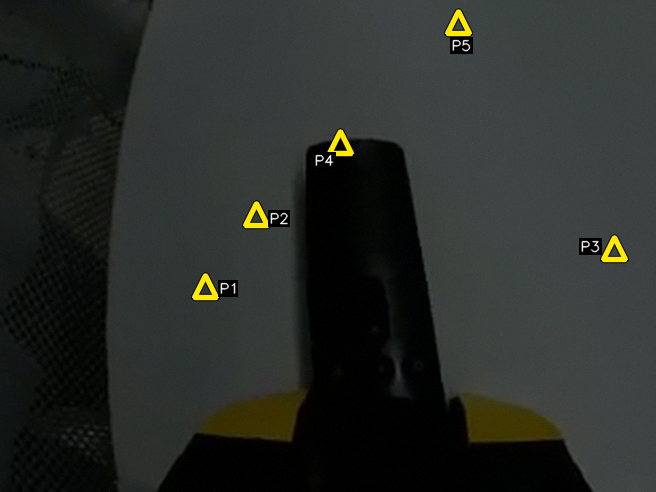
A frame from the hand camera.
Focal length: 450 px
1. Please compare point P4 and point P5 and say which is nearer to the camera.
point P4
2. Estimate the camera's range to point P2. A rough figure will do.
around 0.17 m
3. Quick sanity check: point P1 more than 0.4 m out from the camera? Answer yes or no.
no
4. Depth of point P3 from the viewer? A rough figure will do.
around 0.15 m
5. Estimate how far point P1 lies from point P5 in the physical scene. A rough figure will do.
around 0.19 m
